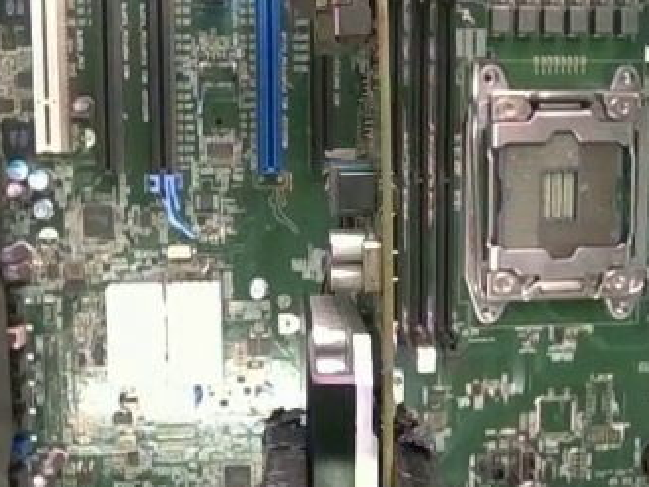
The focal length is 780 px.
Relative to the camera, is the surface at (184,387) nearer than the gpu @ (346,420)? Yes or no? no
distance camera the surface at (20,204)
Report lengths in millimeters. 294 millimeters
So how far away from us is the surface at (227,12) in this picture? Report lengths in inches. 11.6 inches
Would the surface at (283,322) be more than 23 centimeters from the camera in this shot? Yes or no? yes
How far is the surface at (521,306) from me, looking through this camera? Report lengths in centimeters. 32.0 centimeters
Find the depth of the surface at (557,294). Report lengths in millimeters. 315 millimeters
